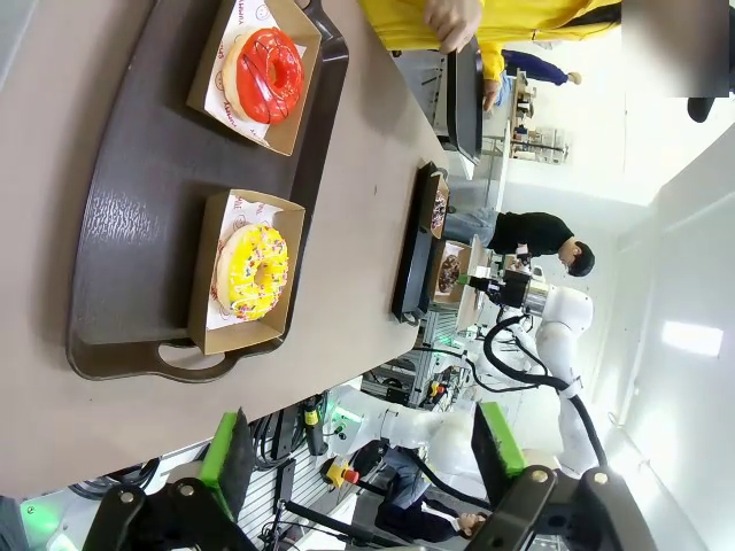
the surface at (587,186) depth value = 4.20 m
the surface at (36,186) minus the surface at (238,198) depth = -0.17 m
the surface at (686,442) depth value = 2.25 m
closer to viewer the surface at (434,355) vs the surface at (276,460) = the surface at (276,460)
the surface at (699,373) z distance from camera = 2.34 m
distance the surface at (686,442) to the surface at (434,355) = 2.08 m
